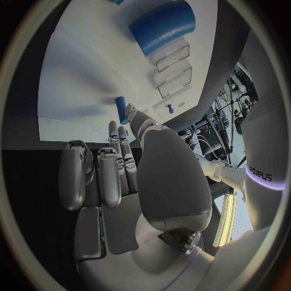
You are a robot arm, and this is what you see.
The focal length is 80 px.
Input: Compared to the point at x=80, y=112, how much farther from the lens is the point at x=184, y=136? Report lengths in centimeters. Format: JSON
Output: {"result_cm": 144.3}
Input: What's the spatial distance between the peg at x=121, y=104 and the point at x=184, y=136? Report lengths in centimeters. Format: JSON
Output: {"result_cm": 169.8}
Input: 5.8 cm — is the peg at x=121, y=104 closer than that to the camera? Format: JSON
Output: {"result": false}
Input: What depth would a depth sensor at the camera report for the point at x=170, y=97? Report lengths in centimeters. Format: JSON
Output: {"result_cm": 19.0}
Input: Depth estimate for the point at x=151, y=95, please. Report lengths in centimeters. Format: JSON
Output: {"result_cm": 16.7}
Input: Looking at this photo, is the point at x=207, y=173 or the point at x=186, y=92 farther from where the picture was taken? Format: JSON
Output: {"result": "point at x=207, y=173"}
